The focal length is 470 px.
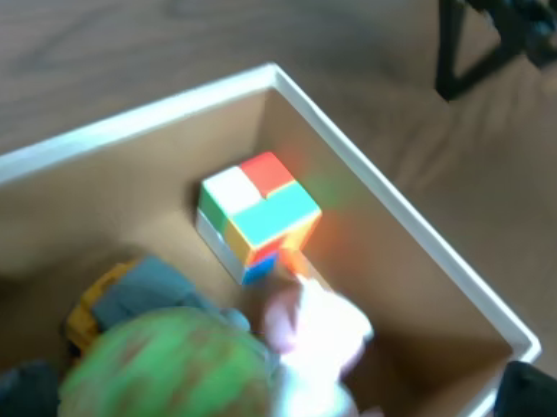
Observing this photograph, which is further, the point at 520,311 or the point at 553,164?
the point at 553,164

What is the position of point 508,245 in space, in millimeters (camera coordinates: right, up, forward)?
(176, -28, 360)

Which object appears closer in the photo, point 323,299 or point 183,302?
point 183,302

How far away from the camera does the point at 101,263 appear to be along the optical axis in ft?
0.909

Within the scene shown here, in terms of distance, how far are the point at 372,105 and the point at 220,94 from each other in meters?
0.204

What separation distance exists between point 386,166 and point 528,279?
13.5 cm

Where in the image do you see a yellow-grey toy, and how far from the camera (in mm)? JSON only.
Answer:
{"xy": [114, 296], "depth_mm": 200}

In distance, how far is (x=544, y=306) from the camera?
1.096 ft

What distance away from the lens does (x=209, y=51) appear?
40.9 cm

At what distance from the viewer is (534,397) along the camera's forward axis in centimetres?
8.6

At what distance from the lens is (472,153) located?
410 mm

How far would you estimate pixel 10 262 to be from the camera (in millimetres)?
234

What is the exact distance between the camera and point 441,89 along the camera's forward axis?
27.8cm

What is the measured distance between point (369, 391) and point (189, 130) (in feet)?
0.590

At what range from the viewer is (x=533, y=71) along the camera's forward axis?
1.659 ft

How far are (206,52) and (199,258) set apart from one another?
201 mm

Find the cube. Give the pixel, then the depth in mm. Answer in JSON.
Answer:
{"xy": [258, 210], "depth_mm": 259}

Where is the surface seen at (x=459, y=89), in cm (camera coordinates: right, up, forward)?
(10.3, 6.7, 26.8)

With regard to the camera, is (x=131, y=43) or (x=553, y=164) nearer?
(x=131, y=43)

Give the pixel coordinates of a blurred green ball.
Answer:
(170, 394)
